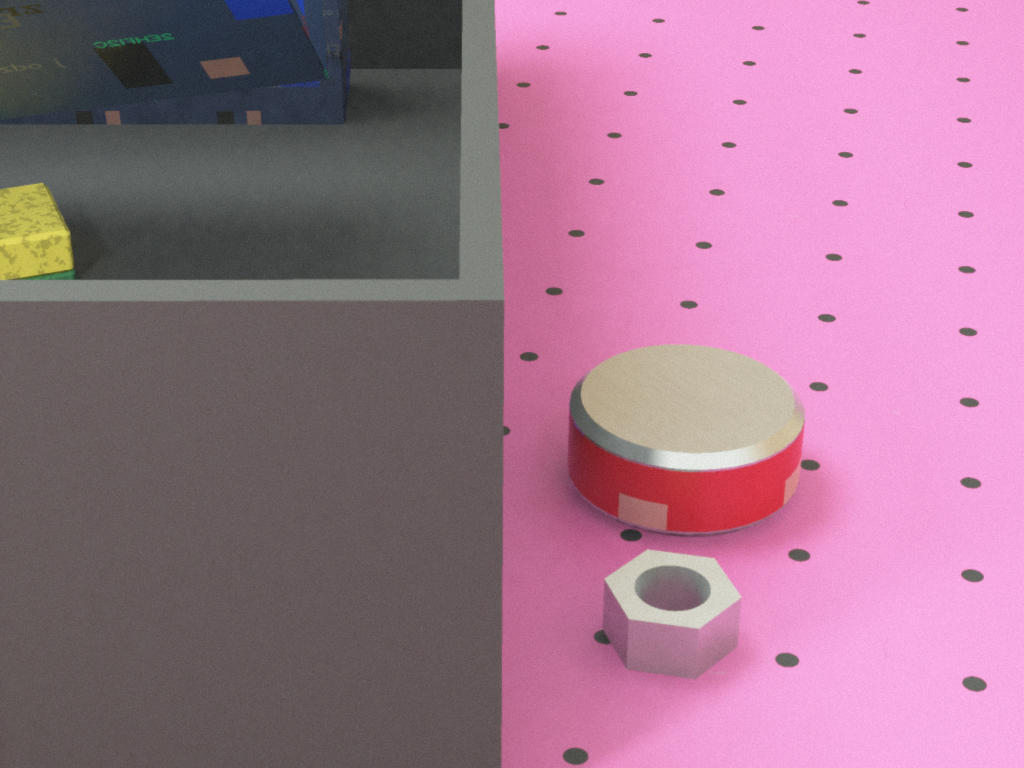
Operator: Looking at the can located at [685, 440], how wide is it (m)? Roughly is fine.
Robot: roughly 0.08 meters
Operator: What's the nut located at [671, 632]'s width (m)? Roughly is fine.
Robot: roughly 0.04 meters
